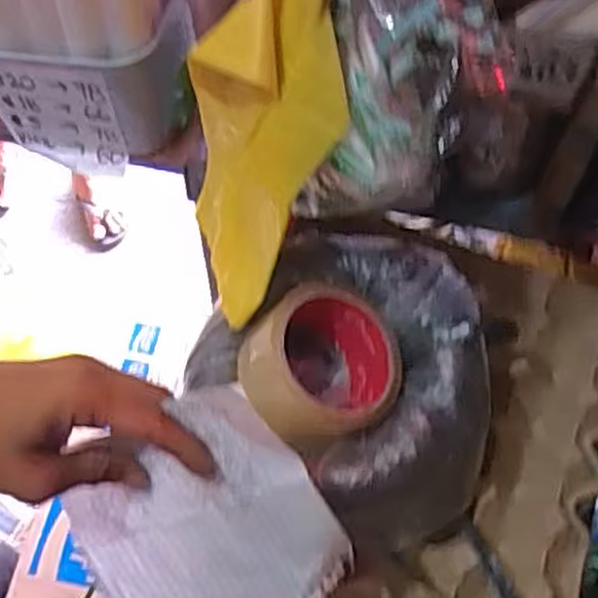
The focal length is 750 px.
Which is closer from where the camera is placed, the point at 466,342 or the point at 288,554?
the point at 288,554

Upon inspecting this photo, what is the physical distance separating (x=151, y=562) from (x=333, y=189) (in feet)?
0.80

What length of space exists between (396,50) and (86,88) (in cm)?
26.3

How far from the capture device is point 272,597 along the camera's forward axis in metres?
0.44

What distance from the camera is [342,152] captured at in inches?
16.43

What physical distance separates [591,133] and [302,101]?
19.3cm

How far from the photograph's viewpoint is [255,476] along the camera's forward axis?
40.8 centimetres

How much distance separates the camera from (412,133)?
354mm

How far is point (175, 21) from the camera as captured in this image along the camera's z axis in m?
0.55

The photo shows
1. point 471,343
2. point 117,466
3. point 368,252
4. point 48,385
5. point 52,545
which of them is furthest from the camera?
point 52,545

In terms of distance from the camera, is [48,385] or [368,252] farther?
[368,252]

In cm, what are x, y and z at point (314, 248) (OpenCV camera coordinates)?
(1.0, -3.6, 53.1)

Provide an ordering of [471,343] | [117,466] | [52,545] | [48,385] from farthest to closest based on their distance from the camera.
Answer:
[52,545]
[471,343]
[117,466]
[48,385]

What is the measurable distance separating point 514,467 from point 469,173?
216 millimetres

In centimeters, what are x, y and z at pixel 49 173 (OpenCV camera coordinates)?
(-56.7, -28.4, 166.6)

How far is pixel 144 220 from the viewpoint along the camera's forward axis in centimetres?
162.0

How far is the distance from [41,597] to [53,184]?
1084mm

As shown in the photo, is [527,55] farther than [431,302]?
No

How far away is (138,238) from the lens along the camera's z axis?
1.65 m

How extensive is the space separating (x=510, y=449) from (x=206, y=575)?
24.8 centimetres

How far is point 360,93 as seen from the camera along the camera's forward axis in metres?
0.38

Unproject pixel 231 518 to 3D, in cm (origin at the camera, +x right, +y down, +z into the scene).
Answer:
(-3.7, 11.9, 42.1)

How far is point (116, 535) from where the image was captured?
439 mm
